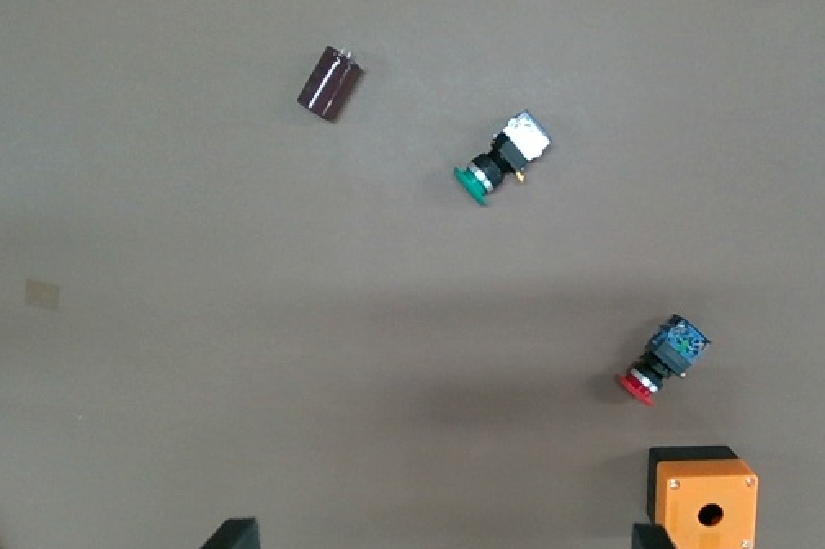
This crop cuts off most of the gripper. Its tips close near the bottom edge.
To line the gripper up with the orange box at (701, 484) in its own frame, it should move 189 millimeters right and 131 millimeters down.
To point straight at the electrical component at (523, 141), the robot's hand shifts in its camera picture up.
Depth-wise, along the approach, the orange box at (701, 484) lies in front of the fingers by 349 millimeters.
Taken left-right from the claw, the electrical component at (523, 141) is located 39 millimeters right.
